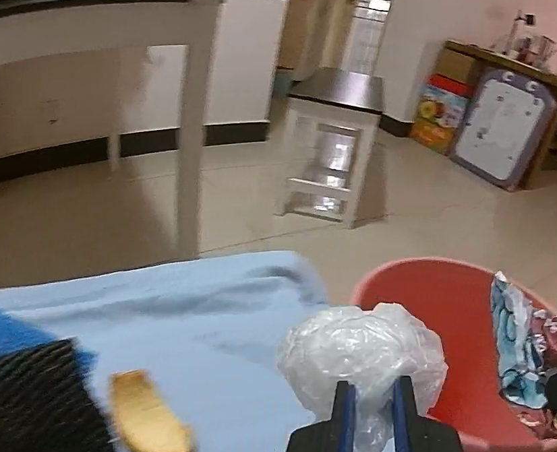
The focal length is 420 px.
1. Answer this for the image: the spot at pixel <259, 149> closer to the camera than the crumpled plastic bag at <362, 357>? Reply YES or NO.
NO
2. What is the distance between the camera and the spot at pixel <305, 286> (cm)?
38.1cm
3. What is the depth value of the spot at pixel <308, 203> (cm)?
164.2cm
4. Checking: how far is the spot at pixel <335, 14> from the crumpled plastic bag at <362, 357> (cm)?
355.6cm
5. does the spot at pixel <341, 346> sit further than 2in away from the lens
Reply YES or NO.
YES
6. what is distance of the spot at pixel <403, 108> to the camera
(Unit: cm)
266.1cm
